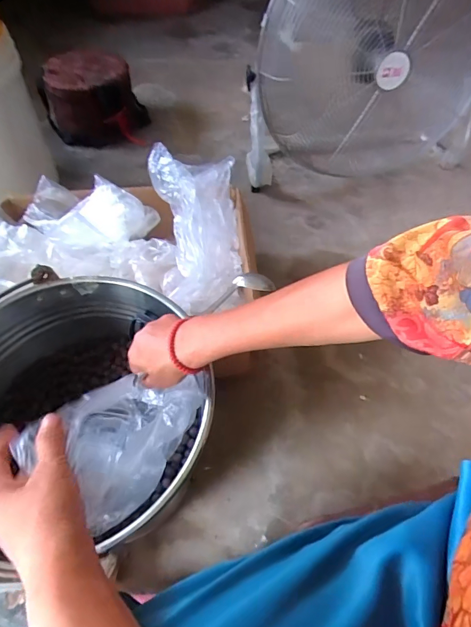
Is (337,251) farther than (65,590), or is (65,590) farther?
(337,251)

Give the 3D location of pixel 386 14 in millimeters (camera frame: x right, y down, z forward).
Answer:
(373, -742, 1005)

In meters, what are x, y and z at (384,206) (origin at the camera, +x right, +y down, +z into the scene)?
(0.410, -0.293, 1.112)

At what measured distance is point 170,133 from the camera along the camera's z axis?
136.6 cm

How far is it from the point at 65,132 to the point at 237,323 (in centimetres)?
115.1

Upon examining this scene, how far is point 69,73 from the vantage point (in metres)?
1.184

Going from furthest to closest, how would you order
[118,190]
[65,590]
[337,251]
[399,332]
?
[337,251] > [118,190] > [399,332] > [65,590]

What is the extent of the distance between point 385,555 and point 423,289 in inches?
6.88

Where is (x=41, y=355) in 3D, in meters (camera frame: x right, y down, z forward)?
(-0.287, 0.063, 0.600)

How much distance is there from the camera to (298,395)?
0.765 m

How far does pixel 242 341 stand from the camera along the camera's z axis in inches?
15.08

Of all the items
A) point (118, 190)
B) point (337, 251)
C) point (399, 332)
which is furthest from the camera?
point (337, 251)

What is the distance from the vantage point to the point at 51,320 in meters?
0.572

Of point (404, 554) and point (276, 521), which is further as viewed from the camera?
point (276, 521)

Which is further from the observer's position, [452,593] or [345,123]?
[345,123]

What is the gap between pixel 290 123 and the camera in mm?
1284

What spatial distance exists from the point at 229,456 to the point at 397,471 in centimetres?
28.7

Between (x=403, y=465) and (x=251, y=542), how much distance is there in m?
0.287

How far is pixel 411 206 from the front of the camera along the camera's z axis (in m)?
1.110

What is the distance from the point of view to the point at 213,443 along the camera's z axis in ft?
2.327

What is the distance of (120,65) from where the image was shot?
1.191 metres

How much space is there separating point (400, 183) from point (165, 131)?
0.772m

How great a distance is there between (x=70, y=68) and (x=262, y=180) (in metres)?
0.678
